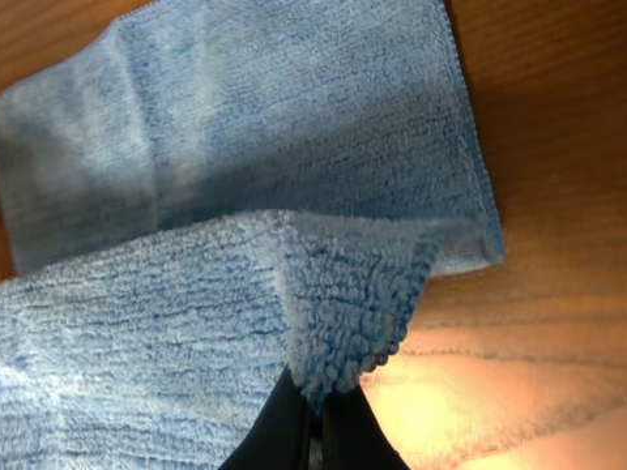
Question: The point at <197, 206>: less than 38 cm from camera? Return a boolean.
Answer: True

Question: At what distance from the camera does the point at <354, 432> appear? Round it. Tell me briefly.
Answer: I'd estimate 6 cm.

Question: How far away does the point at <149, 210> sit from the point where this was shot? Round it. Tell me briefly.
Answer: Approximately 22 cm.

Question: what is distance between the point at <179, 182> and the point at <71, 306>
Round it. Tell me briefly.
Answer: Best guess: 8 cm.

Question: need distance the point at <197, 206> to the point at <285, 444>
Round it. Tell me briefly.
Answer: 16 cm or so.

